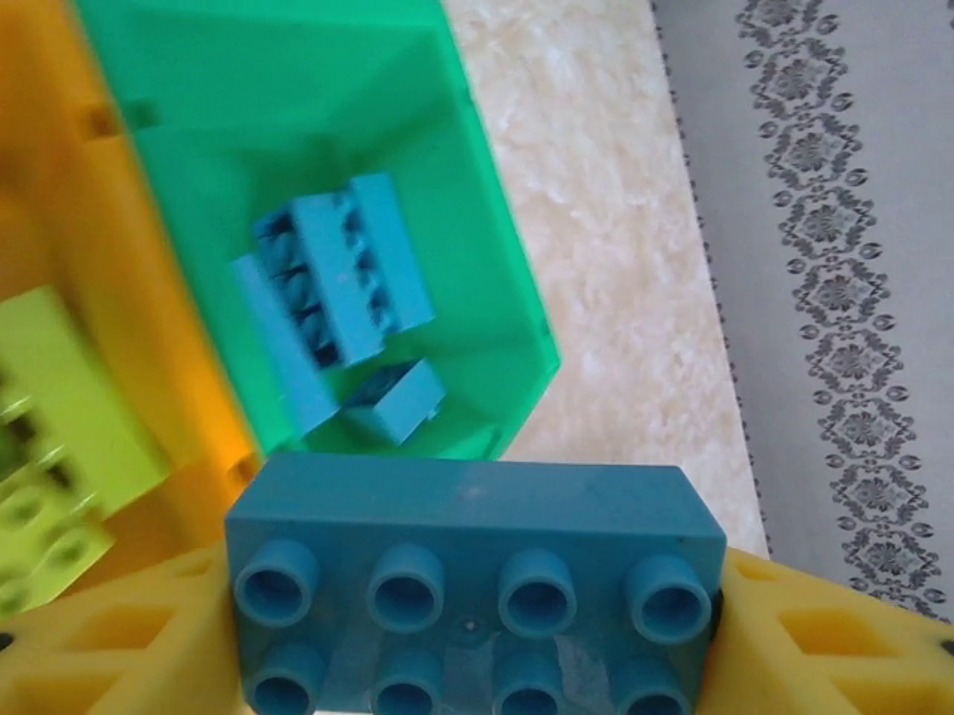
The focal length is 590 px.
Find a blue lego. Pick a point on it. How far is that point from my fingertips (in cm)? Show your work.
Where the fingertips would meet: pixel (472, 576), depth ≈ 9.4 cm
Blue lego: pixel (406, 587), depth ≈ 7.6 cm
Forward = object depth − fingertip depth = 7.6 − 9.4 = -1.8 cm
Right of the fingertips ≈ -0.9 cm
Down from the fingertips ≈ -0.5 cm
Total distance = √(forward² + right² + down²) = √((-1.8)² + (-0.9)² + (-0.5)²) = 2.1 cm
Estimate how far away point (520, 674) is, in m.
0.076
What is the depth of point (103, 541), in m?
0.161
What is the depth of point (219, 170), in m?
0.220
